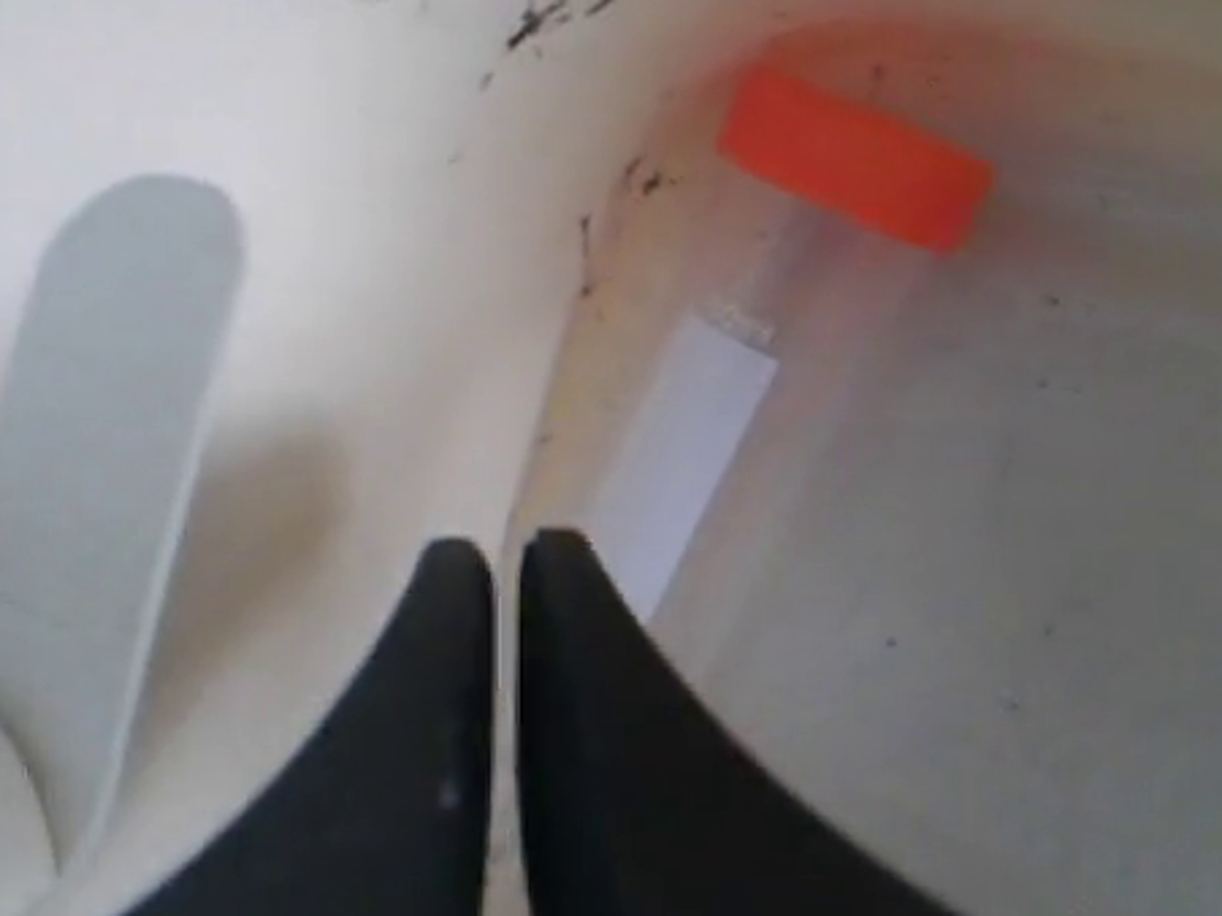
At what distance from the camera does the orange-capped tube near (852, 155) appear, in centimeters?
17.4 centimeters
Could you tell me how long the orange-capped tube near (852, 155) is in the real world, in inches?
1.4 inches
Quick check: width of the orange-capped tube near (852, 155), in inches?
0.6 inches
